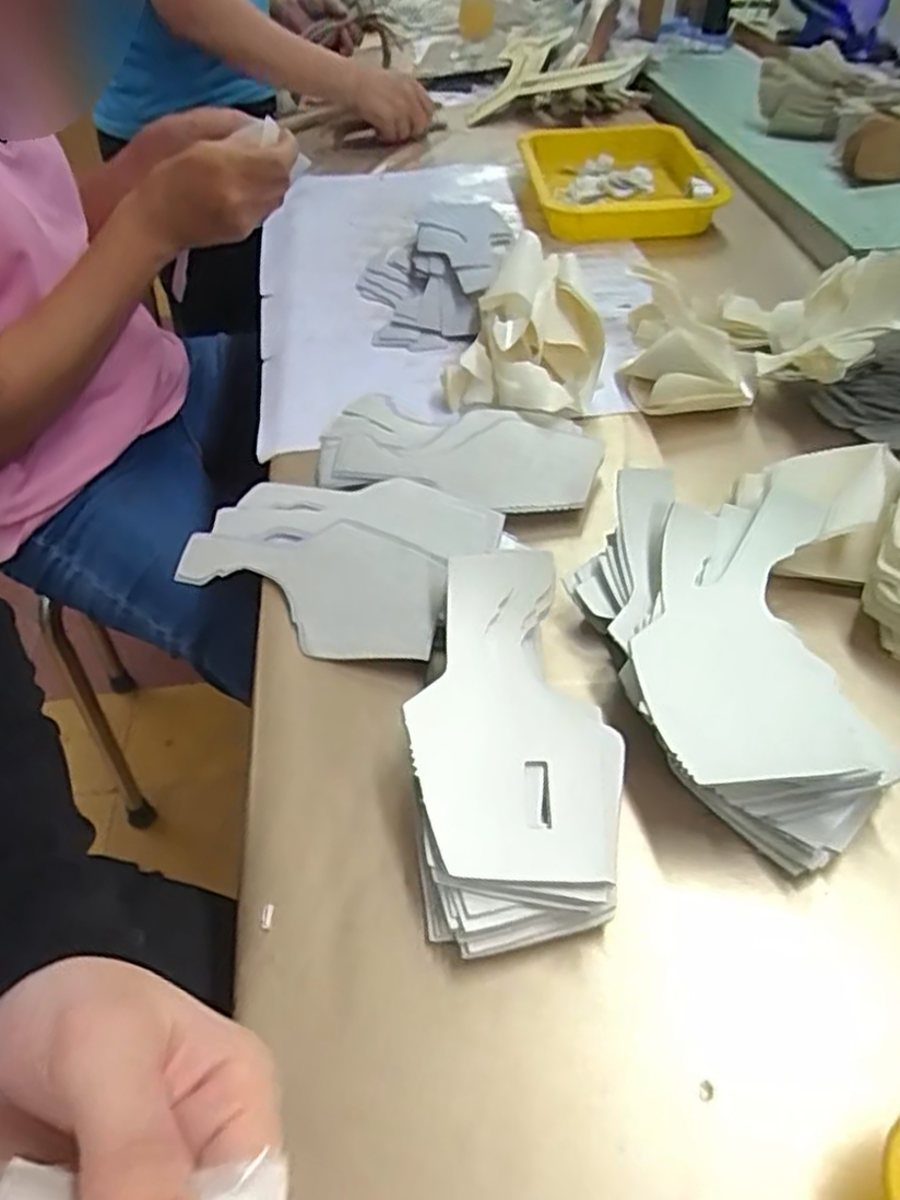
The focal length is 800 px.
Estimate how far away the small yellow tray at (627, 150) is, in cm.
88.6
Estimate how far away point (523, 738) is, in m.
0.373
